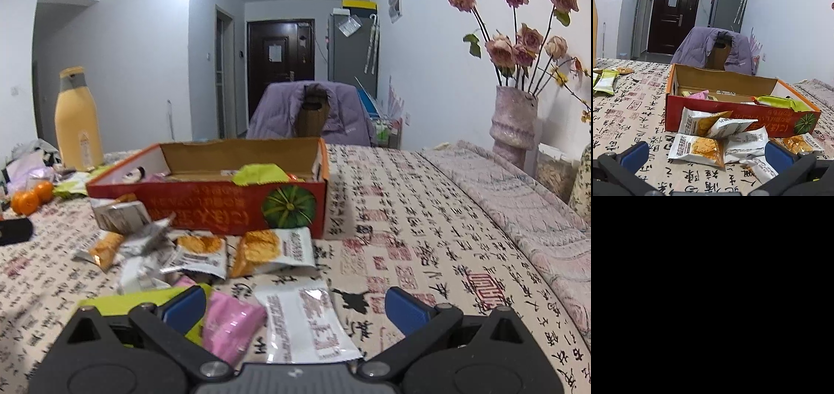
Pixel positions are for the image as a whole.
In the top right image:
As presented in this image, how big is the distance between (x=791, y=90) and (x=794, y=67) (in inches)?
44.73

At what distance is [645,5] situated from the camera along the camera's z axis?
3.682 meters

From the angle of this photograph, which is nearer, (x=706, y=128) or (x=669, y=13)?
(x=706, y=128)

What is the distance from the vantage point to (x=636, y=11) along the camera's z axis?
3.184 m

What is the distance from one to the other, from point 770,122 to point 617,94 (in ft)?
1.167

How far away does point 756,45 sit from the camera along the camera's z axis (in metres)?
2.368

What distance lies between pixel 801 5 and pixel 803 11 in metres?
0.083

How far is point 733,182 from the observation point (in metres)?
0.230

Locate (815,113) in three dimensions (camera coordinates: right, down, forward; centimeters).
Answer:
(21.9, 3.2, 34.9)

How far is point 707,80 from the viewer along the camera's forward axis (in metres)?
0.524

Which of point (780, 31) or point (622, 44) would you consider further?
point (622, 44)

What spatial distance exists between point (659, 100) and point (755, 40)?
2.245 meters

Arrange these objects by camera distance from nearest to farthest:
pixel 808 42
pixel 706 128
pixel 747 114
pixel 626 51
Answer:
pixel 706 128 → pixel 747 114 → pixel 808 42 → pixel 626 51

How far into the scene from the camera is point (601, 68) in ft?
1.835

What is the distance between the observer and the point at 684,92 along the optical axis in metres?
0.456

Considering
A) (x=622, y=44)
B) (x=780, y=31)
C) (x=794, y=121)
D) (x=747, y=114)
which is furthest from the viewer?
(x=622, y=44)

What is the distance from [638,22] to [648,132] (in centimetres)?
394.4

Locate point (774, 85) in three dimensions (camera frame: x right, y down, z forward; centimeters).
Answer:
(19.4, -4.1, 56.3)

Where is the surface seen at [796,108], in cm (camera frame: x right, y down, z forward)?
(16.5, 2.1, 33.6)

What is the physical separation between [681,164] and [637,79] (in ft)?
1.217

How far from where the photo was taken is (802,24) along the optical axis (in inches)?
53.58

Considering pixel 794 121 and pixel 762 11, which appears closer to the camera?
pixel 794 121

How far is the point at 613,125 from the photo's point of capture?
0.289 meters
